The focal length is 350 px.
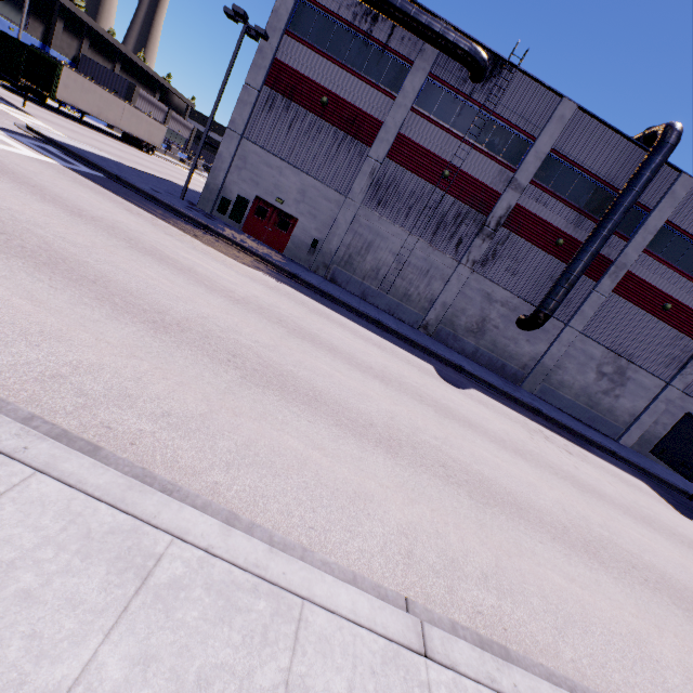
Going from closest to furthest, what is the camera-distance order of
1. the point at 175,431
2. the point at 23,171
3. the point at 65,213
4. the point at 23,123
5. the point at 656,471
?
the point at 175,431 < the point at 65,213 < the point at 23,171 < the point at 23,123 < the point at 656,471

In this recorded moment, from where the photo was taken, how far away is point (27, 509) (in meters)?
2.61

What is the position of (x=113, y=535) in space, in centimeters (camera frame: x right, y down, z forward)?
(-185, 150, 274)

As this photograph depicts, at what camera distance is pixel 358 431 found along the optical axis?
6.91 metres

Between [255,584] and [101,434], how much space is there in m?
2.37

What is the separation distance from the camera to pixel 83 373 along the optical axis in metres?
4.53

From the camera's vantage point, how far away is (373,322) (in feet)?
59.4

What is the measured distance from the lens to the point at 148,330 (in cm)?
627

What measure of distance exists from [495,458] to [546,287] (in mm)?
16293

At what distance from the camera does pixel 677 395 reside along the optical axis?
23.0 metres

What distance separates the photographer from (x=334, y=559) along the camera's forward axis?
3.93 metres

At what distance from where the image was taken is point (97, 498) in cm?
293

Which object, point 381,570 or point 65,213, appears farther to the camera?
point 65,213

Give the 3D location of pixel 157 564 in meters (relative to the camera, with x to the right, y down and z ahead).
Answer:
(-1.48, 1.71, 2.72)

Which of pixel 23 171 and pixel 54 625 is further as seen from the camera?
pixel 23 171

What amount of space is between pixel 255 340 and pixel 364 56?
19.5 metres

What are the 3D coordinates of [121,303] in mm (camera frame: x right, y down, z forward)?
(-4309, -820, 6645)

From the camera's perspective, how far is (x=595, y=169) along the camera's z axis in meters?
19.8

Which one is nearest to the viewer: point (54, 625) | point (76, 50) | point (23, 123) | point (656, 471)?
point (54, 625)

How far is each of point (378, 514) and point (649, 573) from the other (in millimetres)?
7613

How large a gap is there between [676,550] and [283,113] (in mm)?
25742

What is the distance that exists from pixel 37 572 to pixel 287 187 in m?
22.0
